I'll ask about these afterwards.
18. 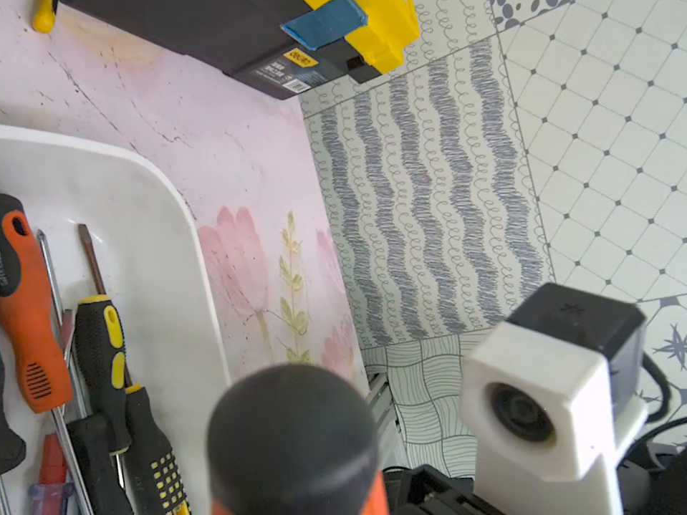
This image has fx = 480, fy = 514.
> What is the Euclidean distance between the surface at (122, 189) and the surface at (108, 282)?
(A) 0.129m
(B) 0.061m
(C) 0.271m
B
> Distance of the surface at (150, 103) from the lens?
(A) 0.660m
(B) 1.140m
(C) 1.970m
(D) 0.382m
D
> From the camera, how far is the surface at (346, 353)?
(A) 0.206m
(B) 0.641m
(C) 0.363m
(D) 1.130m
B
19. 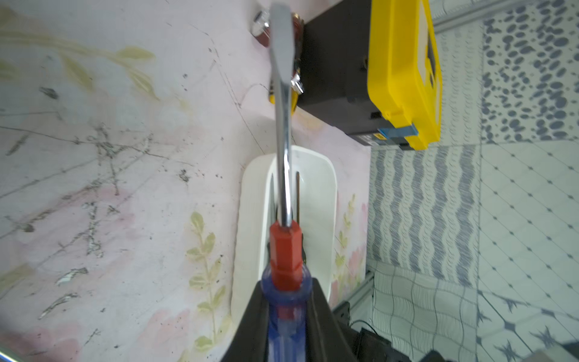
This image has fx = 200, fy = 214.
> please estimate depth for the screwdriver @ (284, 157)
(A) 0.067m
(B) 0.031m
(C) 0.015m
A
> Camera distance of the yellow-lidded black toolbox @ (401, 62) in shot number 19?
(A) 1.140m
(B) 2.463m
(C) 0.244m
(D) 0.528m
C
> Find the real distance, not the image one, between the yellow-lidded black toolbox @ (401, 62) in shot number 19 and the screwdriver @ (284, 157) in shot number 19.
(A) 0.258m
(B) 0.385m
A
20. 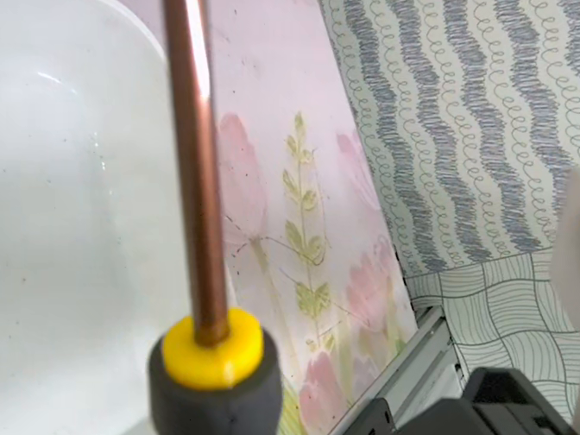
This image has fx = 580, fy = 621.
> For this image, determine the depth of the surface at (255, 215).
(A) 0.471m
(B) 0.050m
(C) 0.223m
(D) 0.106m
A
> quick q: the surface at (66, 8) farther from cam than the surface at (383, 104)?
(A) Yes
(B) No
B
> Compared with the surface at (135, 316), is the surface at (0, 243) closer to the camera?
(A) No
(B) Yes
B
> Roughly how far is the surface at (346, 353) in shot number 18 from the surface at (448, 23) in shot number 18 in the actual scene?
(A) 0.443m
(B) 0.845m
A
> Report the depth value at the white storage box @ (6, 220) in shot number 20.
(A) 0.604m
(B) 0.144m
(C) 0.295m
C
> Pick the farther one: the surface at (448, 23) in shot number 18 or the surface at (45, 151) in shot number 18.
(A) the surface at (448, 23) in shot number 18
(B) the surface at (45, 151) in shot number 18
A
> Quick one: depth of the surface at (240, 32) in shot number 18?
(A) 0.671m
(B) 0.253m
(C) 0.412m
C
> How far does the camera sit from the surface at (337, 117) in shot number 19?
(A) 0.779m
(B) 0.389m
B
